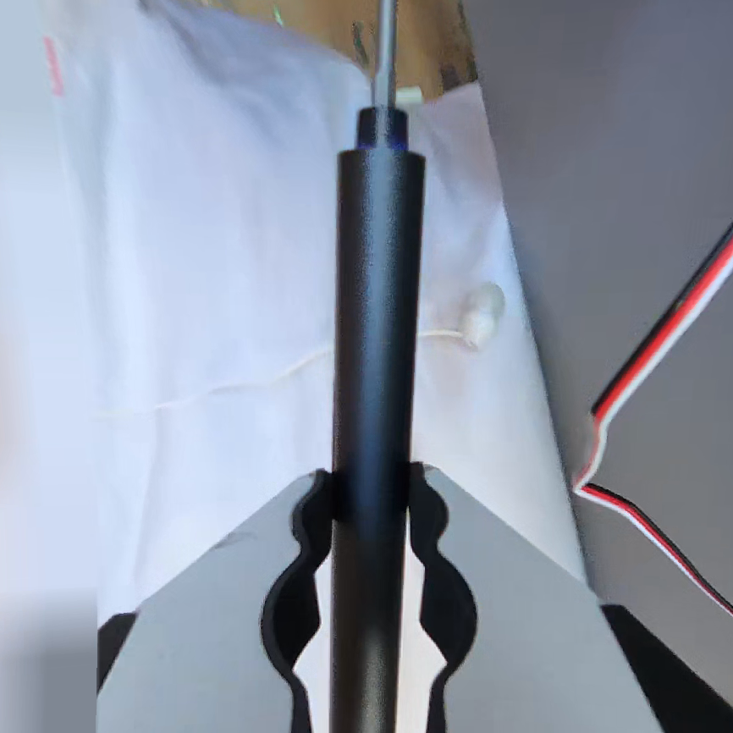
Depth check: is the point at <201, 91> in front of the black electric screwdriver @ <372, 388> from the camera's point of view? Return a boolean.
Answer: False
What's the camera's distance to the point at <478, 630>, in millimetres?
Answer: It's 85 millimetres away.
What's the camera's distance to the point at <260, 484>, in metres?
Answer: About 0.249 metres.
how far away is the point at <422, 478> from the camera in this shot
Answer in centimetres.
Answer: Roughly 12.6 centimetres from the viewpoint.
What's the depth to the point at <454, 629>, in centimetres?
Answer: Close to 9.3 centimetres.
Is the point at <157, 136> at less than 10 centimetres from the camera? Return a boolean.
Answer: False
